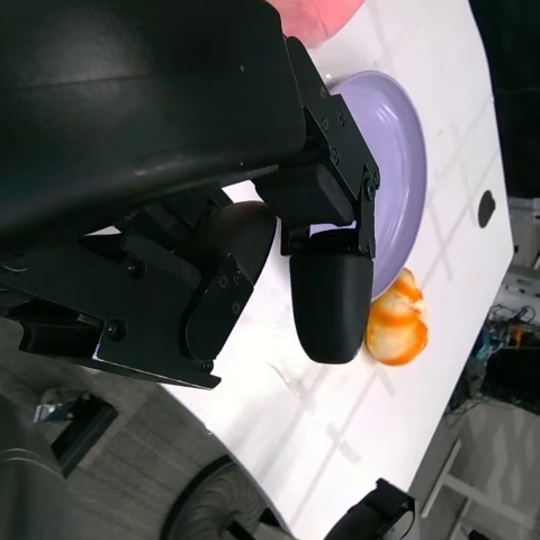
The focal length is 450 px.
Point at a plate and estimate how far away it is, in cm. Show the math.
Pixel: (403, 135)
Opposite edges: (369, 71), (407, 258)
Size in pixels = sqrt((407 - 369)^2 + (258 - 71)^2) = 191 px
Physical size ≈ 18.9 cm
Distance = focal length * physical size / size in pixels = 450 * 18.9 / 191 = 44.5 cm
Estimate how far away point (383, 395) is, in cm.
55.2
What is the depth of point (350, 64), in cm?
38.1
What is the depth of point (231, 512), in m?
1.477
